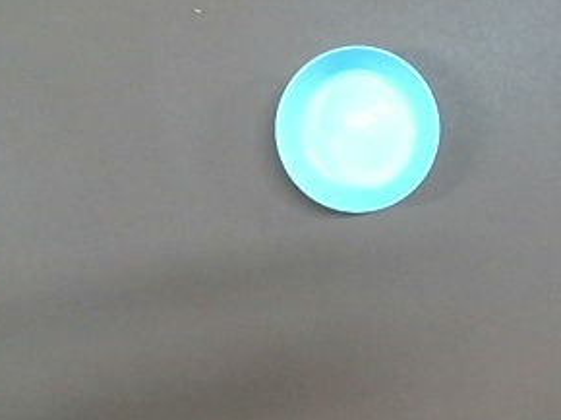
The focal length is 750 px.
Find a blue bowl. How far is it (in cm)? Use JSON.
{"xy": [356, 128], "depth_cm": 58.0}
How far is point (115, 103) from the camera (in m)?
0.593
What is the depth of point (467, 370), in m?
0.622
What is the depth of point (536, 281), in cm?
60.8
